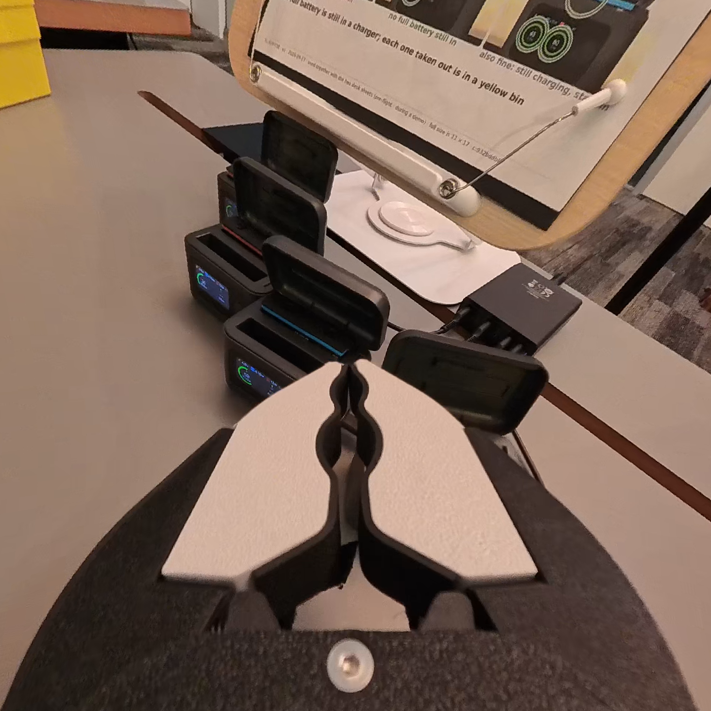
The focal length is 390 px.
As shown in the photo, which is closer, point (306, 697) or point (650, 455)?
point (306, 697)

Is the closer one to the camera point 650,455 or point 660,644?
point 660,644

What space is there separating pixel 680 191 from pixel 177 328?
13.018 ft

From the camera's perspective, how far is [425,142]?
26.8 centimetres

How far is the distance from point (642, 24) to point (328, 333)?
0.218 m

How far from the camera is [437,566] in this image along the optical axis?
0.062m

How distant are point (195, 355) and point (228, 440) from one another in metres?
0.182

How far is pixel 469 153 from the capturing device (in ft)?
0.838

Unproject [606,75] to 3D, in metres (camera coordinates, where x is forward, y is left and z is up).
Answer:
(0.221, -0.131, 0.144)

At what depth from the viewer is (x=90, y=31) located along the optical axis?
618mm

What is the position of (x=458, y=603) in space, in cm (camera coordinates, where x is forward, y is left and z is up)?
(5.6, -1.6, -3.8)

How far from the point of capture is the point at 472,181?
9.47 inches

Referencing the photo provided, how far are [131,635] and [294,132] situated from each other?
35.0 centimetres

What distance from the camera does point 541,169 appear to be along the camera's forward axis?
236 millimetres

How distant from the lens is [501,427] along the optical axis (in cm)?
20.2

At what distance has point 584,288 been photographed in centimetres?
195.7

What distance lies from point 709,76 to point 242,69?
0.323m

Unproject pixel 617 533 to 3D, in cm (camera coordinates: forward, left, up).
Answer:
(22.8, -15.8, -10.8)

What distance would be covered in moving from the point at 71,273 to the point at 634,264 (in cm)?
271.2

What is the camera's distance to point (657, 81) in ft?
0.692
